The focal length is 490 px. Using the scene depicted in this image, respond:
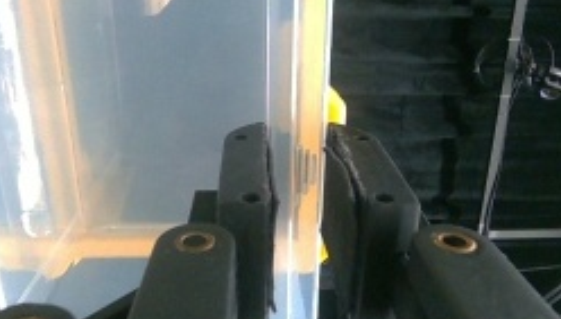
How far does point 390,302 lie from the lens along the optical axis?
0.084 meters

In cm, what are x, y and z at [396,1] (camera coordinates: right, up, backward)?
(44.4, 60.7, -189.4)

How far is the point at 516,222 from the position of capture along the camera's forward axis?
2284mm

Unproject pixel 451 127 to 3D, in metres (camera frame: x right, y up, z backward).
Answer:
(0.712, 0.133, -2.090)

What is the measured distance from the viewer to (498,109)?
207.3 centimetres

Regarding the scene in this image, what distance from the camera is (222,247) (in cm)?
7.1

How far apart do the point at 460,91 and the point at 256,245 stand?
2101 millimetres

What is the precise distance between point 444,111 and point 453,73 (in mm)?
162

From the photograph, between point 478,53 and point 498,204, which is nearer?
point 478,53

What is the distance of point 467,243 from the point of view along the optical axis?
0.242 feet

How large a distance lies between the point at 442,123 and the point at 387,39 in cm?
43.3

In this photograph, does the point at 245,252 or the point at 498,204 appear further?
the point at 498,204

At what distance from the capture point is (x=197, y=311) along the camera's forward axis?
59mm

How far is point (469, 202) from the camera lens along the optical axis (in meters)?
2.225

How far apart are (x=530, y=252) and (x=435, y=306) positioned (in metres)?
2.411

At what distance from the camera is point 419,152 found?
6.963 ft

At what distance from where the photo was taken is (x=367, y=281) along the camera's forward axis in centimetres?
8.3

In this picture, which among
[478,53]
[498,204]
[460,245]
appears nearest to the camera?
[460,245]

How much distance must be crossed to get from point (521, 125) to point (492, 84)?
0.241 m

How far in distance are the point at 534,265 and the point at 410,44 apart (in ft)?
3.657

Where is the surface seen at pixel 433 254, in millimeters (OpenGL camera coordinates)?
(22, -14, -72)

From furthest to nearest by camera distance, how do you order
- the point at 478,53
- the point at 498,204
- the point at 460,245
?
the point at 498,204, the point at 478,53, the point at 460,245
